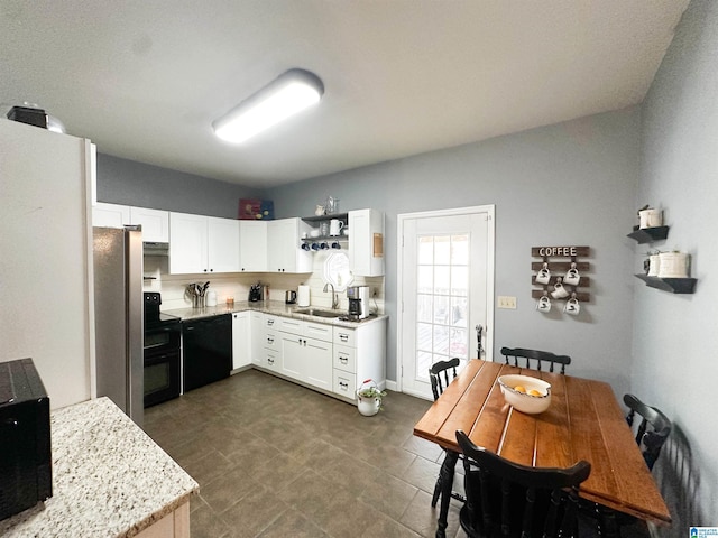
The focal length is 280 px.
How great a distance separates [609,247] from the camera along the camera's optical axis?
2275 mm

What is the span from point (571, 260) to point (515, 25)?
181cm

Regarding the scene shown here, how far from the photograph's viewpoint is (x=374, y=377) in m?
3.31

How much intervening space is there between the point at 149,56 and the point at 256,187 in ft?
10.5

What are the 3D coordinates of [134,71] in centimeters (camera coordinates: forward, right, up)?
(178, -141, 124)

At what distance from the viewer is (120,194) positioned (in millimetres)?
3342

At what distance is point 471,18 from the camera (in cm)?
140

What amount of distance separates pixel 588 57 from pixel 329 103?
165 cm

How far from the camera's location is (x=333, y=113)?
233 centimetres

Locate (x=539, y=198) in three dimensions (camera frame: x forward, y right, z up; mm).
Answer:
(2551, 1615, 629)

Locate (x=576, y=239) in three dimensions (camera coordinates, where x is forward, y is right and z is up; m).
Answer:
(2.39, 1.83, 0.25)

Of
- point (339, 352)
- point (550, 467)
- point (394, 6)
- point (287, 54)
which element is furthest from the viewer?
point (339, 352)

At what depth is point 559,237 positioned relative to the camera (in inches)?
97.0

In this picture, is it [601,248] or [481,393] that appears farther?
[601,248]

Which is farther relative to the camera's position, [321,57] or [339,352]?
[339,352]

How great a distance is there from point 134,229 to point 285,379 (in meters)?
2.64

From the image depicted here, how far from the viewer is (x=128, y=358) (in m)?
1.81

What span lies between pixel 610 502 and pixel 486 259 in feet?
6.74

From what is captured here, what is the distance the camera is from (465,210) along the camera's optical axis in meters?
2.91

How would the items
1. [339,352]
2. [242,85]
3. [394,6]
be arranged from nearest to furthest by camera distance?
[394,6], [242,85], [339,352]

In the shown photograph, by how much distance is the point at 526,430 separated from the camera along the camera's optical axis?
139cm

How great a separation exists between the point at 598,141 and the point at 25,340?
12.0 ft
